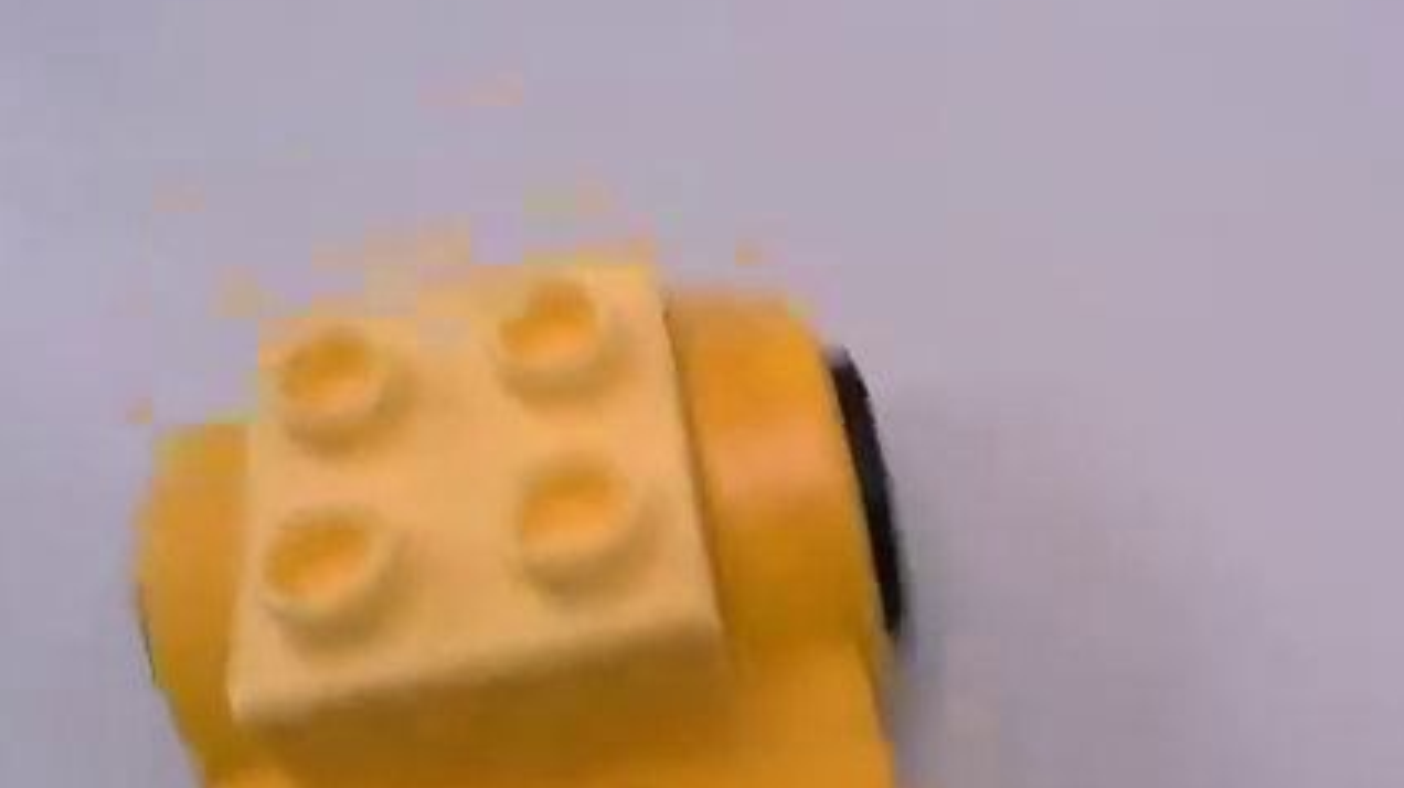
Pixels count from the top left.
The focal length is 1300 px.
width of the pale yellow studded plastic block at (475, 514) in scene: 3.1 cm
